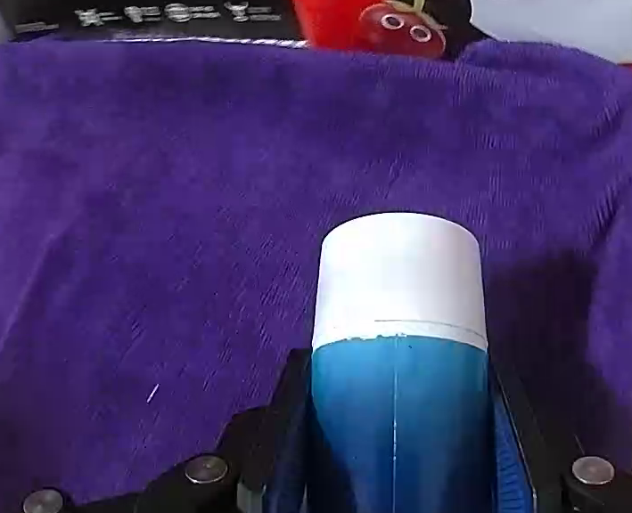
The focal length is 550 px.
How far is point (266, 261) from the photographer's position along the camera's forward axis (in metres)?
0.18

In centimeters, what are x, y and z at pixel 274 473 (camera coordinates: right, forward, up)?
(-0.7, 8.3, -3.4)

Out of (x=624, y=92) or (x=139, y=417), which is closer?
(x=624, y=92)

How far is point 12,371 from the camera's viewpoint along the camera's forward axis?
187mm

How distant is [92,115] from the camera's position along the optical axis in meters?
0.23

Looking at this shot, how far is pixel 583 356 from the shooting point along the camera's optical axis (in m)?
0.13

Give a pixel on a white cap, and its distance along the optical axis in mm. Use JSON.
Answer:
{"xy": [401, 280], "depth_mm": 99}

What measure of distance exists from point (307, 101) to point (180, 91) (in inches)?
2.22

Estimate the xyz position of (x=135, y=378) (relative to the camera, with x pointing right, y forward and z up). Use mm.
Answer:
(-61, 174, -41)

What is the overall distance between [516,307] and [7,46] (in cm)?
26.8

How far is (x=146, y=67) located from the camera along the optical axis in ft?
0.68

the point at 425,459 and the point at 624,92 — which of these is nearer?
the point at 425,459

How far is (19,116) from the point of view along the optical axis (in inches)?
9.61

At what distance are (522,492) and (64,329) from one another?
170 millimetres

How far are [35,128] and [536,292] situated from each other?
23.6cm

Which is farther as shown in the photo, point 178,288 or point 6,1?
point 6,1

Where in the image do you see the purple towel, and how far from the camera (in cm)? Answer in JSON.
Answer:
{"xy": [140, 228], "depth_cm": 20.2}

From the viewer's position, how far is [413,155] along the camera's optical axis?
0.572 ft

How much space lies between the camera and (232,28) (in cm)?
24.3
